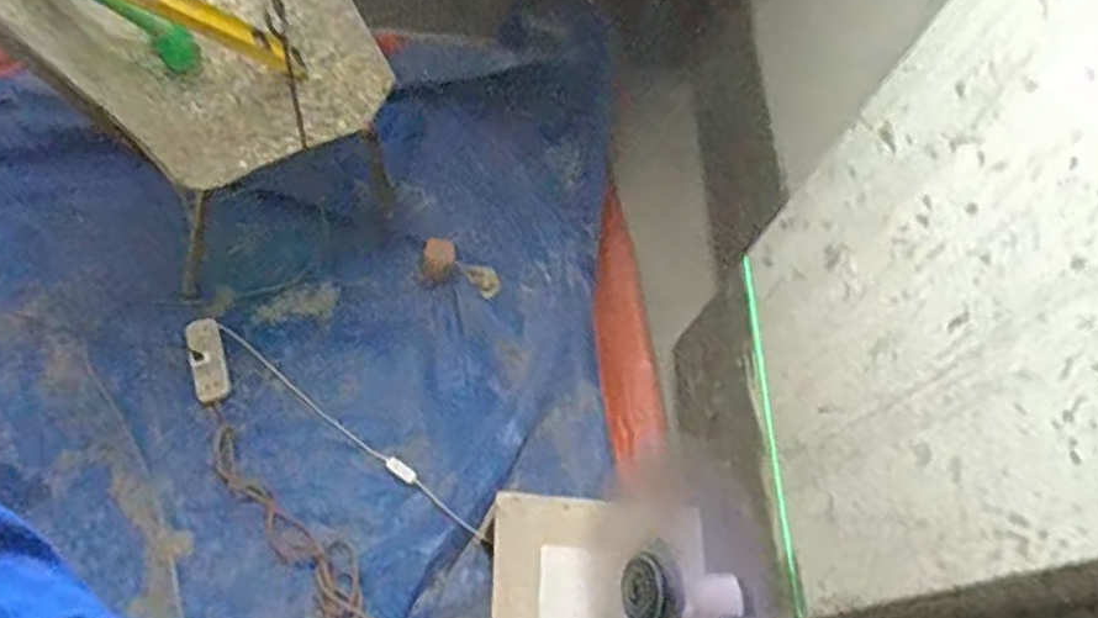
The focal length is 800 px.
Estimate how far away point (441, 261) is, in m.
1.634
